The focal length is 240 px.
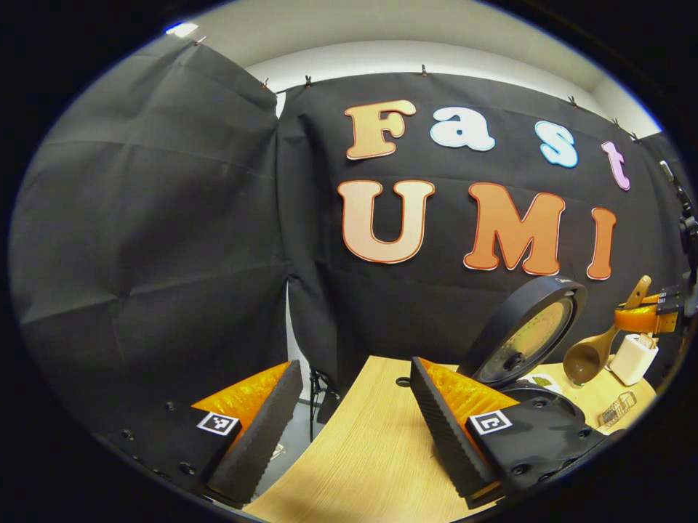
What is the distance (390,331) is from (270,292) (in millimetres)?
479

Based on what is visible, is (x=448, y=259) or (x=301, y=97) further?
(x=301, y=97)

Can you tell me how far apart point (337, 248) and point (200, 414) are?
2.713 ft

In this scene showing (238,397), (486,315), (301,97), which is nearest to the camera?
(238,397)

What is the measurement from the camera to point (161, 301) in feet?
1.345

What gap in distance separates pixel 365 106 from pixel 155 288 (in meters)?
0.988

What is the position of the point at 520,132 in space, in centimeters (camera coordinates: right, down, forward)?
(59.9, -52.3, 52.1)

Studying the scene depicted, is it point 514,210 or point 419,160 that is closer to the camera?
point 514,210

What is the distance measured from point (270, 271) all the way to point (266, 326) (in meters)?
0.246

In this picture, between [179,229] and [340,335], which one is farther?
[340,335]

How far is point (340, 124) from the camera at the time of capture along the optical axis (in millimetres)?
782

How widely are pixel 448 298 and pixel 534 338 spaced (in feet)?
1.495

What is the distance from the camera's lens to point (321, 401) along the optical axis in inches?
41.70

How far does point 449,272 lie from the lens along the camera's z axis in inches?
27.27

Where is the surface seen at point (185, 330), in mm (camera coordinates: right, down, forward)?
(-421, 199, 464)

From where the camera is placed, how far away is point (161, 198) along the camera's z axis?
41.2cm

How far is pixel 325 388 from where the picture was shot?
105.9cm

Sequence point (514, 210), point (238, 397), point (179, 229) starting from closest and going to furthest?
1. point (238, 397)
2. point (179, 229)
3. point (514, 210)

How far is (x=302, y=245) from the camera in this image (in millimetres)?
920

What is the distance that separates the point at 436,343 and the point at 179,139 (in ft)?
3.657

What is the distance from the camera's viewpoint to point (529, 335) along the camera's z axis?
24.5cm

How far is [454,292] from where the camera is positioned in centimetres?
69.3

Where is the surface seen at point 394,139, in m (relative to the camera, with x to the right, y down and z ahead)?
(0.159, -0.500, 0.716)
